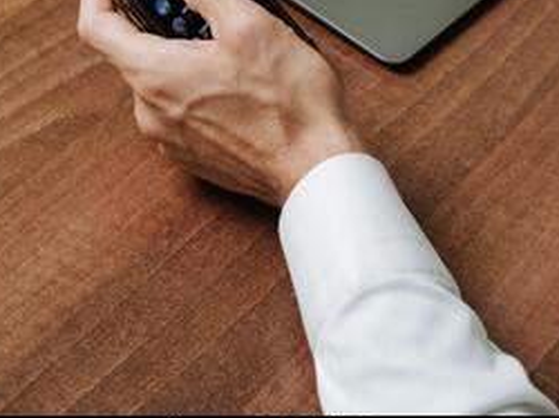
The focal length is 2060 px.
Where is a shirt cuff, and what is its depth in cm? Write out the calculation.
Location: (349, 238)
Opposite edges: (309, 340), (379, 162)
Size in pixels = √((379 - 309)² + (340 - 162)²) = 191 px
True size ≈ 9.5 cm
Depth = focal length × true size / size in pixels = 2060 × 9.5 / 191 = 102.5 cm
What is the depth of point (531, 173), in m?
1.086
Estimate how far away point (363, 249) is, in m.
1.007
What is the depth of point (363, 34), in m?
1.145
